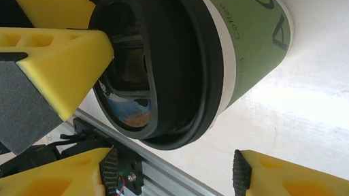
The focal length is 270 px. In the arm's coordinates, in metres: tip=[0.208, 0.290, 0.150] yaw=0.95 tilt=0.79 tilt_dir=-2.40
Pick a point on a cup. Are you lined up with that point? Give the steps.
Cup: pixel (255, 32)
Where the gripper would land if lowered vertically: (312, 71)
Error right in the picture ≈ -0.009 m
Error up in the picture ≈ 0.035 m
Picture right, in the arm's axes = (cos(yaw), sin(yaw)) = (cos(0.95), sin(0.95)) = (0.582, 0.813)
Picture up, in the arm's axes = (-sin(yaw), cos(yaw)) = (-0.813, 0.582)
Move = error right × picture right + error up × picture up = -0.009 × (0.582, 0.813) + 0.035 × (-0.813, 0.582) = (-0.034, 0.013) m
Target = tip + move = (0.208, 0.290) + (-0.034, 0.013) = (0.174, 0.303) m
Distance to move = √((-0.034)² + 0.013²) = 0.036 m
Lined up (within 0.02 m)? 0.036 ≥ 0.02, so no
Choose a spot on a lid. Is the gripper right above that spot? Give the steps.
Lid: pixel (180, 45)
Where the gripper would land if lowered vertically: (312, 71)
Error right in the picture ≈ -0.012 m
Error up in the picture ≈ 0.037 m
Picture right, in the arm's axes = (cos(yaw), sin(yaw)) = (cos(0.95), sin(0.95)) = (0.582, 0.813)
Picture up, in the arm's axes = (-sin(yaw), cos(yaw)) = (-0.813, 0.582)
Move = error right × picture right + error up × picture up = -0.012 × (0.582, 0.813) + 0.037 × (-0.813, 0.582) = (-0.037, 0.012) m
Target = tip + move = (0.208, 0.290) + (-0.037, 0.012) = (0.171, 0.302) m
Distance to move = √((-0.037)² + 0.012²) = 0.039 m
Lined up (within 0.02 m)? 0.039 ≥ 0.02, so no
